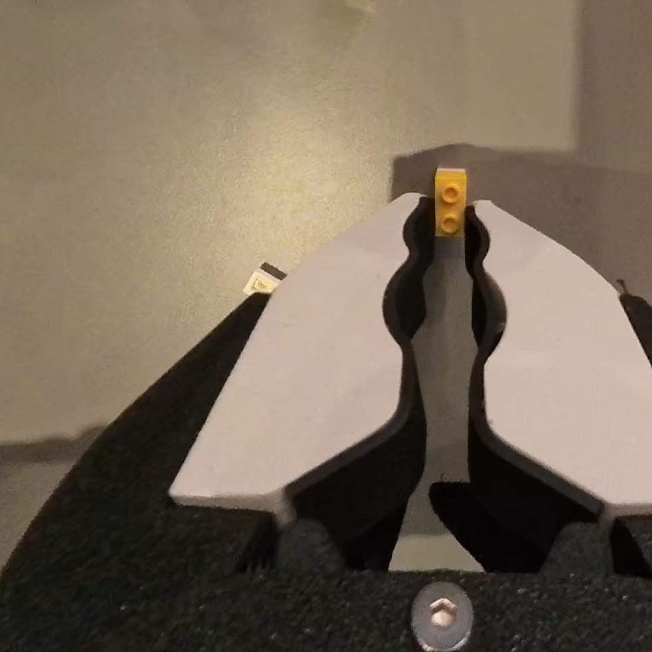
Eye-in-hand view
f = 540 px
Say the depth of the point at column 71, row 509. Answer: Depth: 0.074 m.
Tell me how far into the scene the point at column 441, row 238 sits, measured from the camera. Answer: 0.152 m or so.
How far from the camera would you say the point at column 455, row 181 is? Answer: 0.136 m or so.
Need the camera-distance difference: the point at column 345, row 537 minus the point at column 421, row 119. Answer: Close to -0.060 m.
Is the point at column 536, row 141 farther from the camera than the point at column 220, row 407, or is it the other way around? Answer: The point at column 536, row 141 sits farther back.
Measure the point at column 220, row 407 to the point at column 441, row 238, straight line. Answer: Looks like 0.093 m.
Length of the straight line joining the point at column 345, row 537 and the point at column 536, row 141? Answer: Looks like 0.110 m.
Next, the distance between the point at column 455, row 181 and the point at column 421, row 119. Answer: The distance is about 0.020 m.
